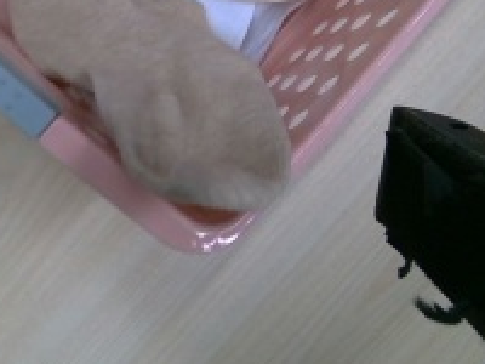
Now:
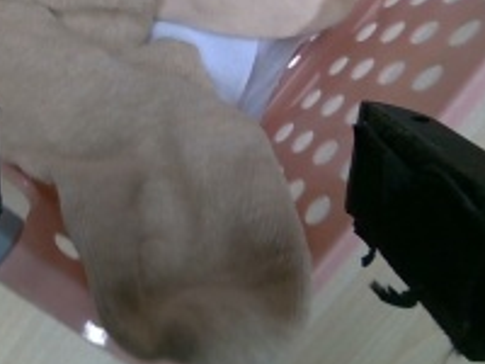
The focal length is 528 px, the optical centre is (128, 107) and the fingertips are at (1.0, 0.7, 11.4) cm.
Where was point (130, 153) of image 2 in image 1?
[146, 80]
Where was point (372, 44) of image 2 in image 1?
[347, 7]
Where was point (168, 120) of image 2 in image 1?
[178, 54]
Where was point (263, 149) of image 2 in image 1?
[255, 76]
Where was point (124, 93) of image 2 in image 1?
[143, 32]
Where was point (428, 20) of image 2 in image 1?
out of view
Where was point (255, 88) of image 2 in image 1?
[251, 46]
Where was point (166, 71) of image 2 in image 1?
[178, 18]
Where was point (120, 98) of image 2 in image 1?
[139, 36]
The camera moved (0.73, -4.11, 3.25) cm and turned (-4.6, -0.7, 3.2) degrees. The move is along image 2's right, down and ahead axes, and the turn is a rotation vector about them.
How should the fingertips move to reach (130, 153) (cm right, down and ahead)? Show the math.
In image 1: (146, 80)
Lens distortion: small
With the camera's turn undone = (146, 80) rotated by (4.6, 0.7, -3.2) degrees = (150, 36)
Disparity in y = 36 - 153 = -117 px
Pixels from centre = 36 - 107 = -71 px
Depth = (focal length × move down - pixels from centre × move ahead) / disparity = (528 × (-4.11) - (-71) × 3.25) / (-117) = (-2170.08 - (-230.75)) / (-117) = -1939.33 / (-117) = 16.6 cm
Right of the camera = (x - centre x) × depth / focal length = (130 - 128) × 16.6 / 528 = 0.1 cm
Down from the camera = (y - centre y) × depth / focal length = (153 - 107) × 16.6 / 528 = 1.4 cm
From the fingertips = (right, down, depth) - fingertips = (0.1, 1.4, 16.6) - (1.0, 0.7, 11.4) = (-0.9, 0.7, 5.2) cm
Between the fingers? no
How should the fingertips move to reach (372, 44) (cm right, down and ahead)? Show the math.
In image 1: (347, 7)
Lens distortion: small
With the camera's turn undone = (347, 7) rotated by (4.6, 0.7, -3.2) degrees = (352, -51)
Disparity in y = -51 - 44 = -95 px
Pixels from centre = -51 - 107 = -158 px
Depth = (focal length × move down - pixels from centre × move ahead) / disparity = (528 × (-4.11) - (-158) × 3.25) / (-95) = (-2170.08 - (-513.5)) / (-95) = -1656.58 / (-95) = 17.4 cm
Right of the camera = (x - centre x) × depth / focal length = (372 - 128) × 17.4 / 528 = 8.0 cm
Down from the camera = (y - centre y) × depth / focal length = (44 - 107) × 17.4 / 528 = -2.1 cm
From the fingertips = (right, down, depth) - fingertips = (8.0, -2.1, 17.4) - (1.0, 0.7, 11.4) = (7.0, -2.8, 6.0) cm
Between the fingers? no
